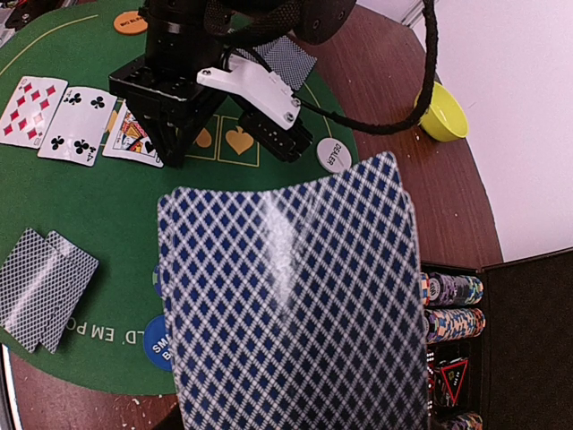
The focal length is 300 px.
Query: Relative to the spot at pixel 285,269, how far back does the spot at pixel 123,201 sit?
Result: 172 millimeters.
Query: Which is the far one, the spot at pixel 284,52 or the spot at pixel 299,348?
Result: The spot at pixel 284,52.
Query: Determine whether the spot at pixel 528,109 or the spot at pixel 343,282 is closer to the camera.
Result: The spot at pixel 343,282.
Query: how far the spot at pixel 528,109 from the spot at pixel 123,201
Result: 641 millimeters.
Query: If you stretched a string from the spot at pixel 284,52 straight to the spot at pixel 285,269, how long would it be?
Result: 391 millimeters.
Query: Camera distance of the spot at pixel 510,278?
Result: 333 millimeters.
